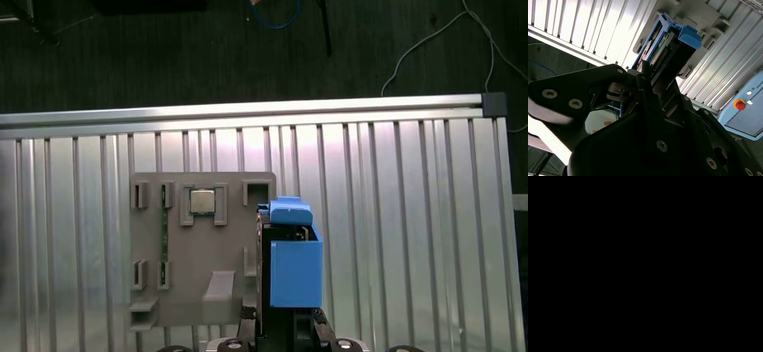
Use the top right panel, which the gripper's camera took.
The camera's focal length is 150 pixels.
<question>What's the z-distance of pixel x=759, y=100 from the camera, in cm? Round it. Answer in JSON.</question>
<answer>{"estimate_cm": 50}</answer>
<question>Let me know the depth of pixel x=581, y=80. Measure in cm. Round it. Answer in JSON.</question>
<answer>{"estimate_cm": 9}</answer>
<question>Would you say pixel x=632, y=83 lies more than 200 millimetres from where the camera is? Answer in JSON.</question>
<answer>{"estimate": false}</answer>
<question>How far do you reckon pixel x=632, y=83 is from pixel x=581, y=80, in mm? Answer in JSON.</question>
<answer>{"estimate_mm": 40}</answer>
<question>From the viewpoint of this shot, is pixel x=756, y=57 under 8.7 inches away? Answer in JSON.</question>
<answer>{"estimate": false}</answer>
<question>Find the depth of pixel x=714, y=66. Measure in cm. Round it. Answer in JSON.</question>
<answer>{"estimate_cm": 48}</answer>
